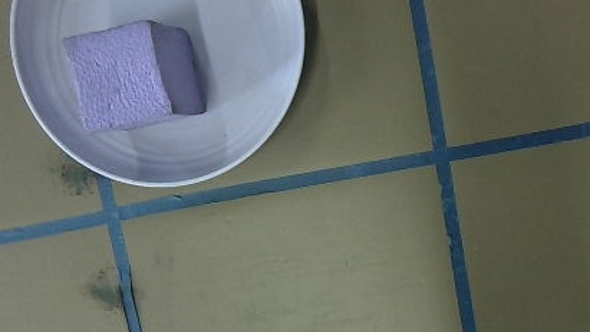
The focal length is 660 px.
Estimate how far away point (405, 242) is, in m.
0.467
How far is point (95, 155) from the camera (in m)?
0.451
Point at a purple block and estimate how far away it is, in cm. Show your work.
Pixel: (131, 72)
Edge pixels: (78, 88), (195, 61)
Size in pixels = √((195 - 78)² + (88 - 61)²) = 120 px
Real size ≈ 7.9 cm
Depth = focal length × real size / size in pixels = 660 × 7.9 / 120 = 43.5 cm
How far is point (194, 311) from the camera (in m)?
0.481
